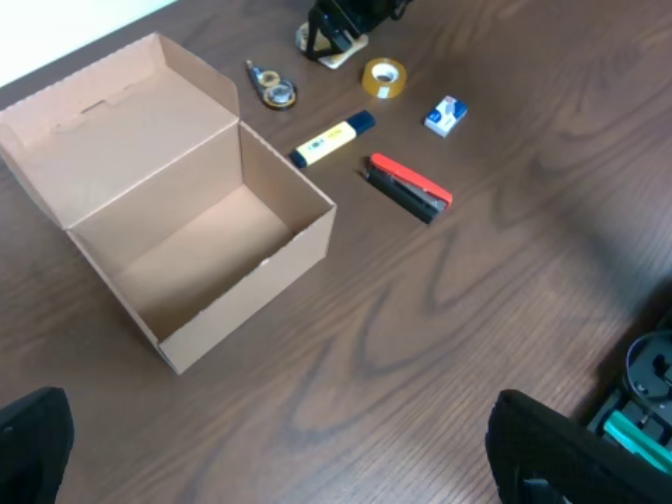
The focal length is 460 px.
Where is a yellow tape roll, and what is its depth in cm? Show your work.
Pixel: (382, 72)
Edges: (365, 73), (404, 84)
Size in the image = √((404 − 365)² + (84 − 73)²) = 41 px
Real size ≈ 5.3 cm
Depth = focal length × real size / size in the image = 460 × 5.3 / 41 = 59.5 cm
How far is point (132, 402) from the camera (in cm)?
41.5
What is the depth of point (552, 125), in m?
0.579
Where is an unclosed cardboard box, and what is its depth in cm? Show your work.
Pixel: (193, 217)
Edges: (77, 73), (266, 302)
Size in the image = √((266 − 77)² + (302 − 73)²) = 297 px
Real size ≈ 29.5 cm
Depth = focal length × real size / size in the image = 460 × 29.5 / 297 = 45.7 cm
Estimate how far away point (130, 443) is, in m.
0.399
